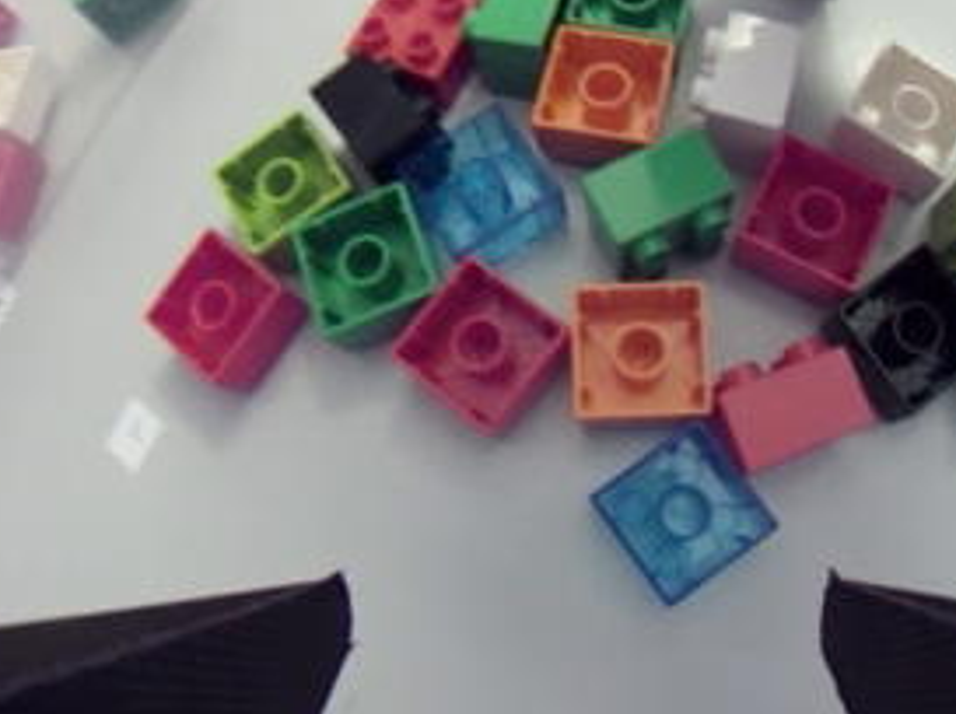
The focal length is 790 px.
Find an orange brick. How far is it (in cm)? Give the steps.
Location: (642, 323)
Opposite edges: (572, 353), (705, 353)
Span in the image = 705 - 572 = 133 px
Real span ≈ 3.2 cm
Depth = focal length * real span / span in the image = 790 * 3.2 / 133 = 19.0 cm
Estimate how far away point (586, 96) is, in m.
0.198
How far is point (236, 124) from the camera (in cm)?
22.4
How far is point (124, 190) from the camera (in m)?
0.224
